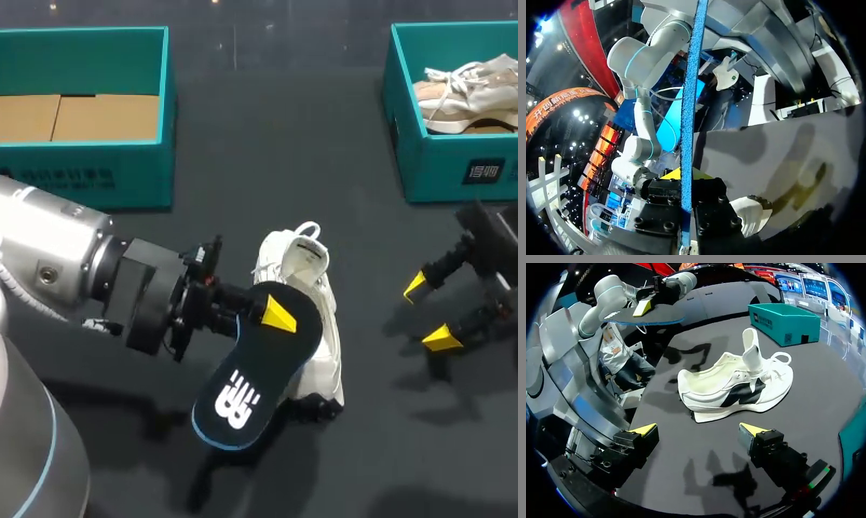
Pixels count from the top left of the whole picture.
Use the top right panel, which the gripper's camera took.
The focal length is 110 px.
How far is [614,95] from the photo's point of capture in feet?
17.273

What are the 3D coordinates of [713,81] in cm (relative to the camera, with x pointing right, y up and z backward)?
(73.1, 155.0, -356.7)

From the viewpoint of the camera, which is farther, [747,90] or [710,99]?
[710,99]

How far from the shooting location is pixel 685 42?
33.4 centimetres

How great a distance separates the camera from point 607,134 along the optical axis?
17.447 feet

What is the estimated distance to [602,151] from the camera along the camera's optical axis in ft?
16.718

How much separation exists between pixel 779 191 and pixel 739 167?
0.178 metres

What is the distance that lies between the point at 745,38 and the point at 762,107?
1.523 feet

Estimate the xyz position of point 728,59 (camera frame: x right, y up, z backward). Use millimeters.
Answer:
(588, 1104, -1542)

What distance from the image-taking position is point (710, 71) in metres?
3.914

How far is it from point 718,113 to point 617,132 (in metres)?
5.891

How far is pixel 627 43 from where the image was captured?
0.206m

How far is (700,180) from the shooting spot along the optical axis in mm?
82

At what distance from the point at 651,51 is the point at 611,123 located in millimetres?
7018

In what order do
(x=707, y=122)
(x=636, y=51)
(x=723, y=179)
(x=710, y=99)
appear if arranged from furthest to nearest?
(x=710, y=99) > (x=707, y=122) > (x=723, y=179) > (x=636, y=51)

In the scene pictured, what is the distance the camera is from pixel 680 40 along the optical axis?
29.8cm

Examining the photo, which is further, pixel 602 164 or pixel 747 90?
pixel 602 164
